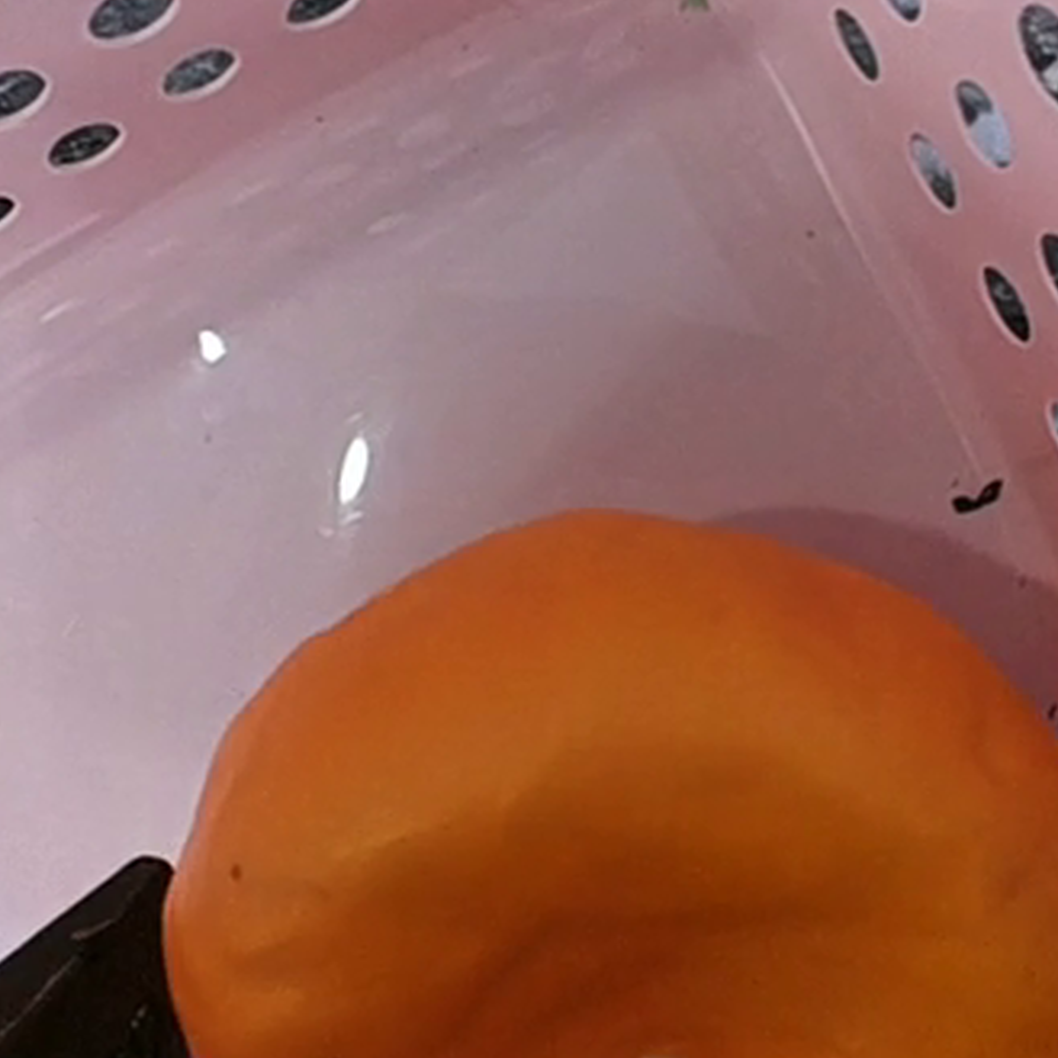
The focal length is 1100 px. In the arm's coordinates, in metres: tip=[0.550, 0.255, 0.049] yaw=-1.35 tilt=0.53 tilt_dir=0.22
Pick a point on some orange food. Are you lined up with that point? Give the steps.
Orange food: at (644, 799)
Where the gripper would land: (650, 941)
Gap right in the picture ~ 0.000 m
Gap up in the picture ~ 0.024 m
Picture right, in the arm's axes = (cos(yaw), sin(yaw)) = (cos(-1.35), sin(-1.35)) = (0.219, -0.976)
Picture up, in the arm's axes = (-sin(yaw), cos(yaw)) = (0.976, 0.219)
Move = gap right * picture right + gap up * picture up = 0.000 * (0.219, -0.976) + 0.024 * (0.976, 0.219) = (0.023, 0.005) m
Target = tip + move = (0.550, 0.255) + (0.023, 0.005) = (0.573, 0.260) m
Distance to move = sqrt(0.023**2 + 0.005**2) = 0.024 m
Lined up (within 0.02 m)? 0.024 >= 0.02, so no
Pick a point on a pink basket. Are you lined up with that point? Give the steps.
Pink basket: at (451, 27)
Where the gripper would land: (650, 941)
Gap right in the picture ~ -0.022 m
Gap up in the picture ~ 0.095 m
Picture right, in the arm's axes = (cos(yaw), sin(yaw)) = (cos(-1.35), sin(-1.35)) = (0.219, -0.976)
Picture up, in the arm's axes = (-sin(yaw), cos(yaw)) = (0.976, 0.219)
Move = gap right * picture right + gap up * picture up = -0.022 * (0.219, -0.976) + 0.095 * (0.976, 0.219) = (0.088, 0.042) m
Target = tip + move = (0.550, 0.255) + (0.088, 0.042) = (0.638, 0.297) m
Distance to move = sqrt(0.088**2 + 0.042**2) = 0.098 m
Lined up (within 0.02 m)? 0.098 >= 0.02, so no
